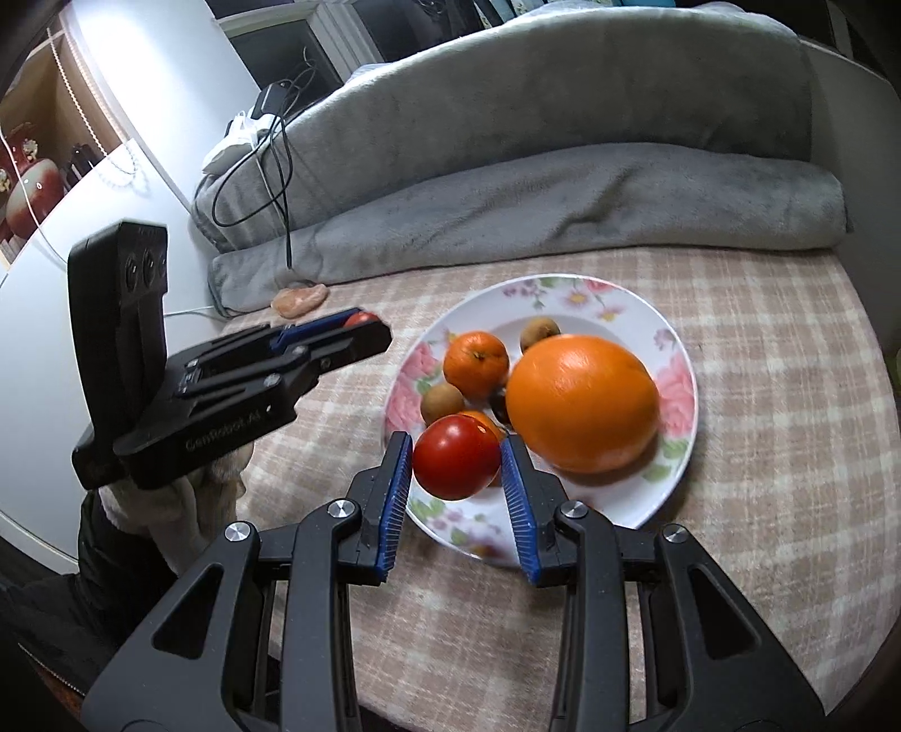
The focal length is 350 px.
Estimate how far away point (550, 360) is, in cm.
14.9
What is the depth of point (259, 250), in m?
0.451
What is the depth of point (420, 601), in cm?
15.6
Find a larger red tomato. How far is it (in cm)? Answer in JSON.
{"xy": [455, 456], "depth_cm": 11.3}
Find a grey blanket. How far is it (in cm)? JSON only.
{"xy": [592, 196], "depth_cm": 24.4}
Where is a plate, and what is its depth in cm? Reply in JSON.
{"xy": [589, 306], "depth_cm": 20.6}
